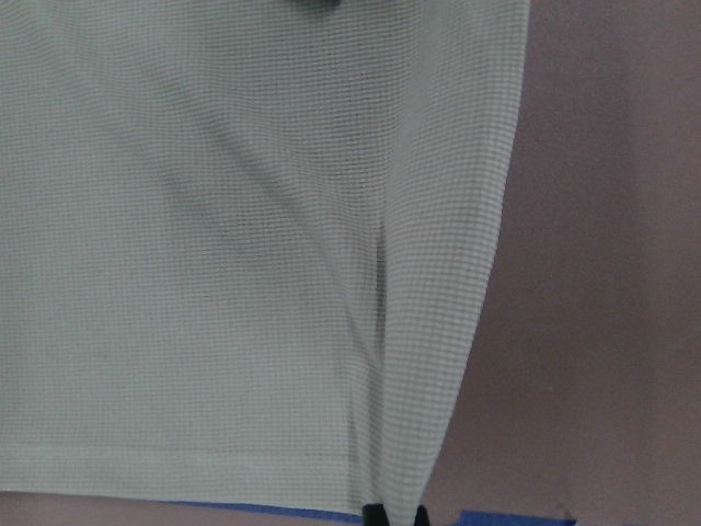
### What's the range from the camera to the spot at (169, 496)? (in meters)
Approx. 0.213 m

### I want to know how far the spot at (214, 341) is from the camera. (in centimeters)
Approx. 21.3 cm

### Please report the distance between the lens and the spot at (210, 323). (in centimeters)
Approx. 21.3 cm

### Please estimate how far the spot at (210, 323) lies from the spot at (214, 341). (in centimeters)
Approx. 0.8 cm

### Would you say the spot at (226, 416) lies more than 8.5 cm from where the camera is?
Yes

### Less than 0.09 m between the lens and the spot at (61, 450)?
No

